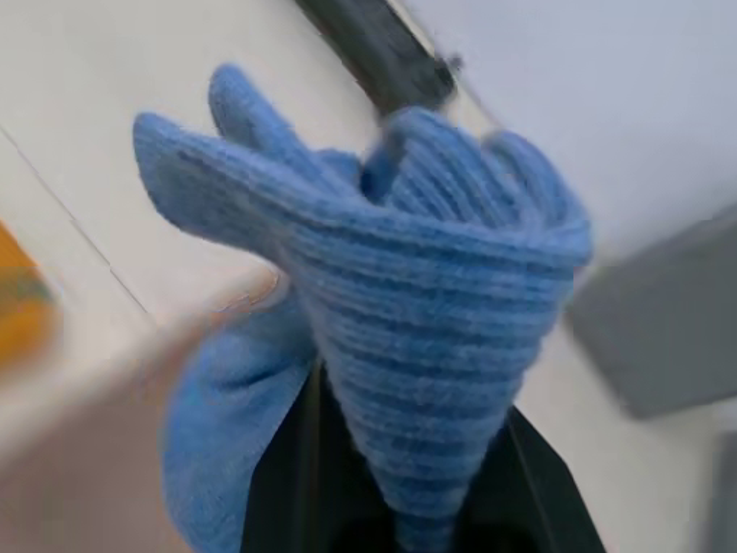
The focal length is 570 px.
For this image, determine the depth of the spot at (47, 413). Measure in inches.
8.4
In this picture, how far from the camera is the spot at (272, 112) in inches?
2.8
What is the distance between the camera and the light blue socks at (385, 362) in inches?
2.2
Check whether the distance from the camera to the spot at (36, 219) is below 13 in.
yes
